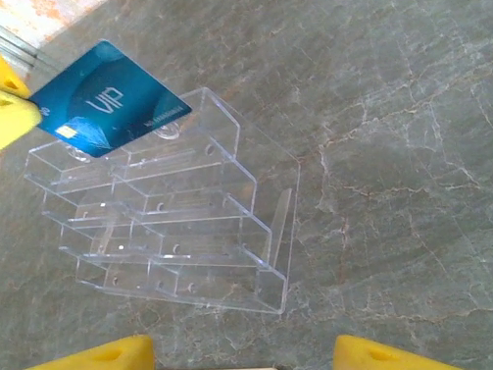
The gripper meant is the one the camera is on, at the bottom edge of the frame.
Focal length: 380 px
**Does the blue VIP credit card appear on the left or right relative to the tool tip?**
Left

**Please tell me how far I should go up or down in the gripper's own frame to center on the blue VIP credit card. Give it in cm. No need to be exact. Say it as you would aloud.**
Four centimetres up

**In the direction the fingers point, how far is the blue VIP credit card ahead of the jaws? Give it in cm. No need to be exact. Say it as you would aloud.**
Thirteen centimetres

